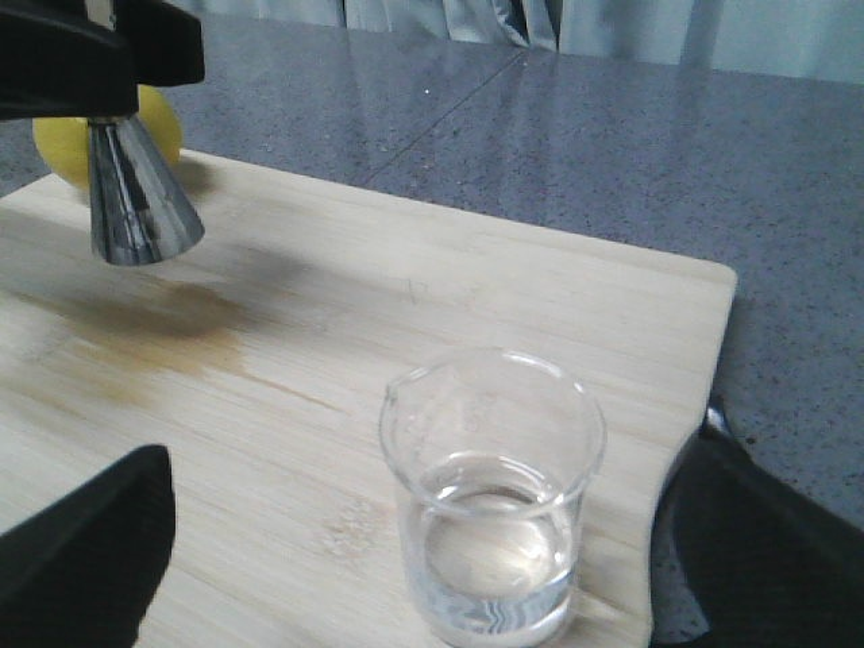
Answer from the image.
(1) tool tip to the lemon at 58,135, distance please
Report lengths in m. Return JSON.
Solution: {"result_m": 0.292}
